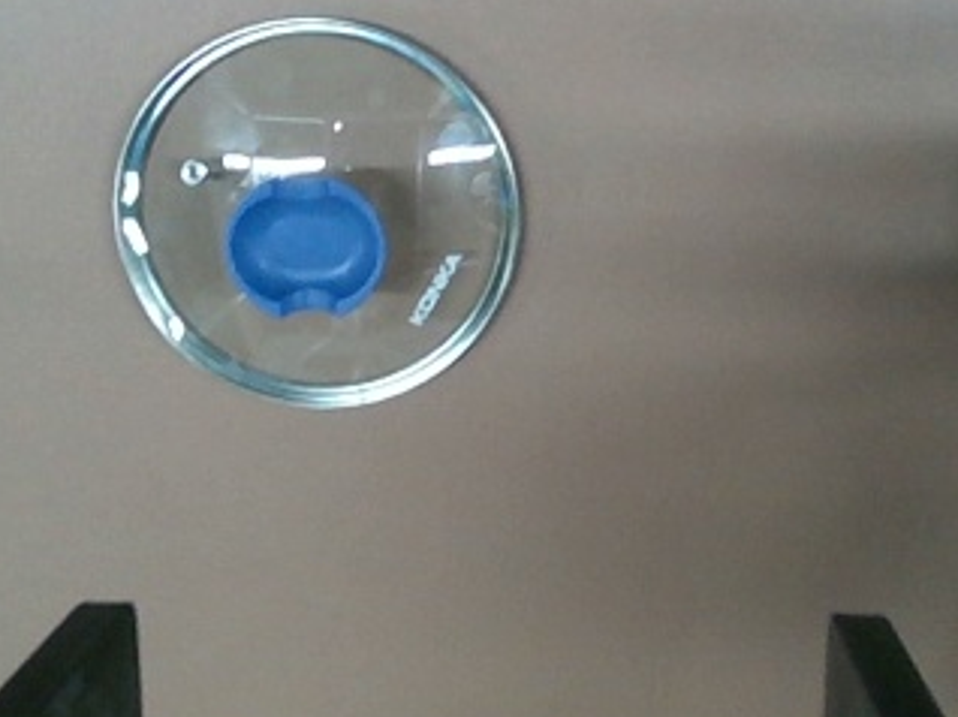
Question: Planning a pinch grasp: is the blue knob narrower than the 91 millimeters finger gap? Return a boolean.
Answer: True

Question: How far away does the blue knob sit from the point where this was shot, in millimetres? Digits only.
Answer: 459

